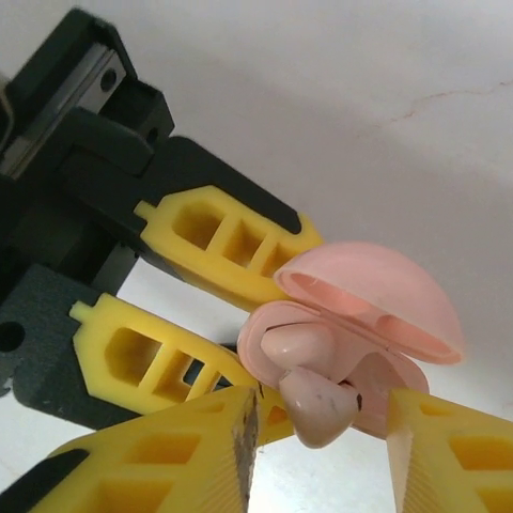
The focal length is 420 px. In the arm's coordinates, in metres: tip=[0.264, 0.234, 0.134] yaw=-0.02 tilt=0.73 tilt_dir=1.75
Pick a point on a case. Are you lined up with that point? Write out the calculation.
Case: pixel (377, 304)
Spot straight below the gripper: (322, 407)
Offset right in the picture ~ 0.014 m
Offset up in the picture ~ 0.021 m
Picture right, in the arm's axes = (cos(yaw), sin(yaw)) = (cos(-0.02), sin(-0.02)) = (1.000, -0.020)
Picture up, in the arm's axes = (-sin(yaw), cos(yaw)) = (0.020, 1.000)
Move = offset right * picture right + offset up * picture up = 0.014 * (1.000, -0.020) + 0.021 * (0.020, 1.000) = (0.014, 0.021) m
New position = tip + move = (0.264, 0.234) + (0.014, 0.021) = (0.278, 0.255) m
Distance to move = sqrt(0.014**2 + 0.021**2) = 0.025 m
Lined up (within 0.02 m)? 0.025 >= 0.02, so no
